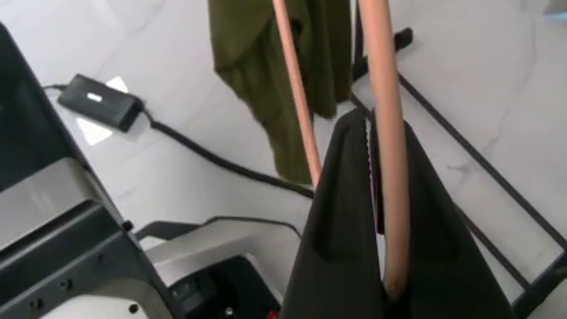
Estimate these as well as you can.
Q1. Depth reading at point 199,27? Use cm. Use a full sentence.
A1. The distance between the camera and point 199,27 comes out to 133.6 cm.

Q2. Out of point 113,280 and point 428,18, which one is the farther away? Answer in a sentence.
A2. In terms of distance to the camera, between point 113,280 and point 428,18 the larger belongs to point 428,18.

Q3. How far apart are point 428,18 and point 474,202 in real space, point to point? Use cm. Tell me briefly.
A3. distance from point 428,18 to point 474,202 is roughly 57.1 cm

